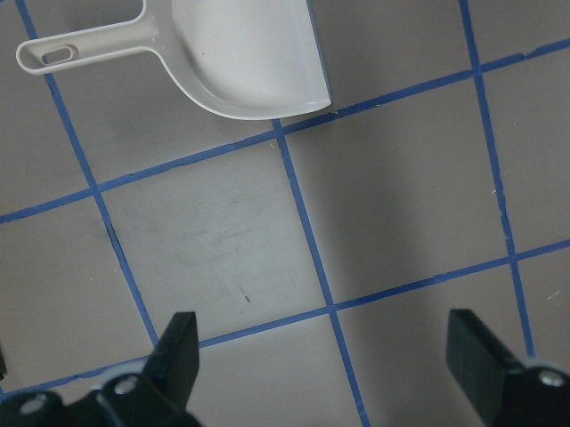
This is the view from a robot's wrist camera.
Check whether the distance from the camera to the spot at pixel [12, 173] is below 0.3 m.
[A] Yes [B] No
[B] No
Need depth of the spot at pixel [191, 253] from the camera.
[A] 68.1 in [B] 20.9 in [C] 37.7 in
[B] 20.9 in
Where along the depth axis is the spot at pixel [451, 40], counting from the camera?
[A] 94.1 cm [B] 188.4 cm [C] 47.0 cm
[C] 47.0 cm
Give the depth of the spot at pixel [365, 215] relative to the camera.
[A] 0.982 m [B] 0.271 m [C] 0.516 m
[C] 0.516 m
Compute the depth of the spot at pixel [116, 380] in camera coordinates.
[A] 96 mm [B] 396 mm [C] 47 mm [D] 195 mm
[A] 96 mm
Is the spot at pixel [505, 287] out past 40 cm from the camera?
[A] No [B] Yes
[B] Yes
